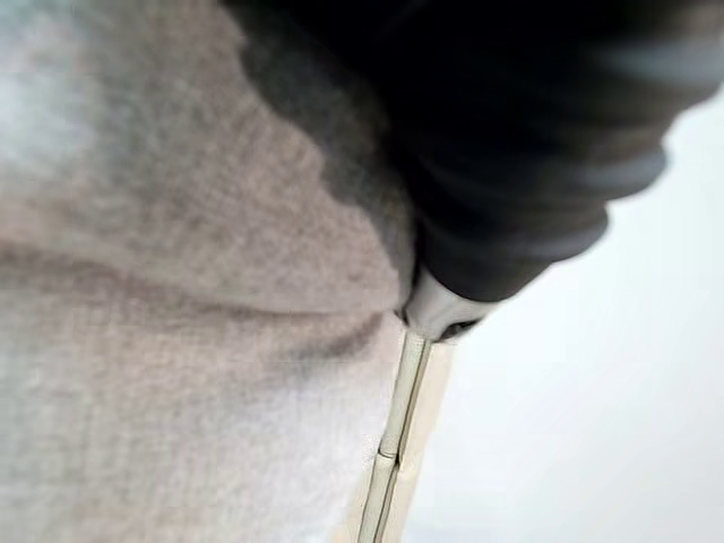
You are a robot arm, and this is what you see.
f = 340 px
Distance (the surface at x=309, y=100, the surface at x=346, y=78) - 0.4 in.
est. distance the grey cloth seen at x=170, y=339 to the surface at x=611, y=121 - 3.3 in.
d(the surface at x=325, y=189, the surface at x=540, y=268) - 1.9 in.
